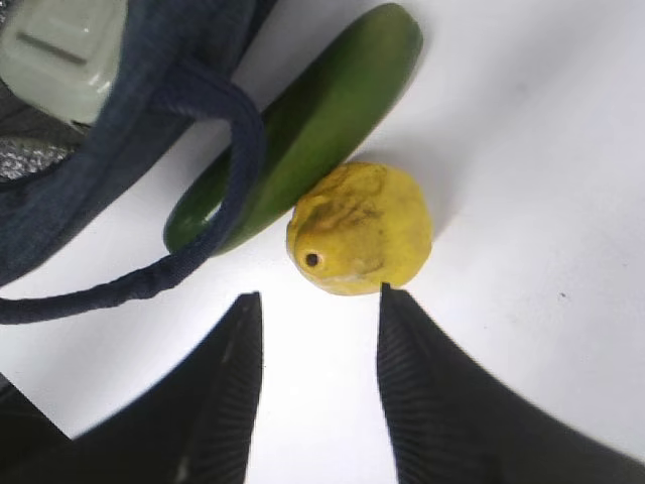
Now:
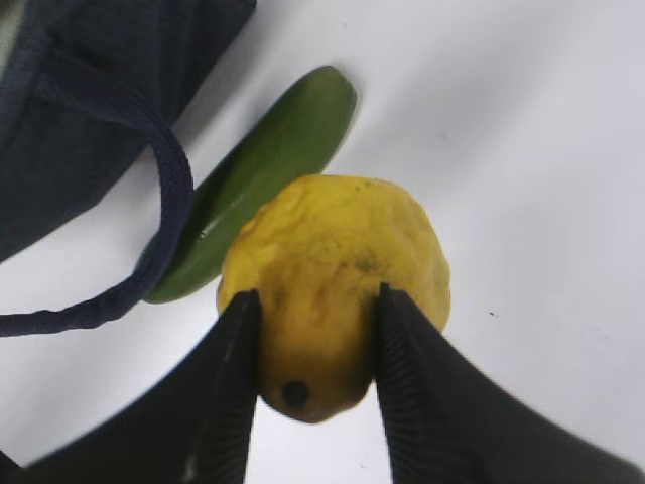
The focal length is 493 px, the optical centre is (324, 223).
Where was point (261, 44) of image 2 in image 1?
out of view
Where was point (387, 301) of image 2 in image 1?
on the gripper
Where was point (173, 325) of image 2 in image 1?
[214, 283]
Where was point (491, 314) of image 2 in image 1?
[562, 295]
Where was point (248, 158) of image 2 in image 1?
[296, 107]
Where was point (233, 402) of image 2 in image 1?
on the gripper
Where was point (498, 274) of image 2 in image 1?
[574, 251]
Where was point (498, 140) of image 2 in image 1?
[588, 95]
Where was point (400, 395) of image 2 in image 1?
on the gripper
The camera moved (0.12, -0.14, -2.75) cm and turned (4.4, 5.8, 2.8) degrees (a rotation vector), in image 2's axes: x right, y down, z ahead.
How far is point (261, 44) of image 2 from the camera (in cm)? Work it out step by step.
In image 1: out of view, so can't triangulate
Depth ≈ 31.7 cm
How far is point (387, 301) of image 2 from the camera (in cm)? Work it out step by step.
In image 1: it moves with the camera, so can't triangulate
Depth ≈ 10.9 cm
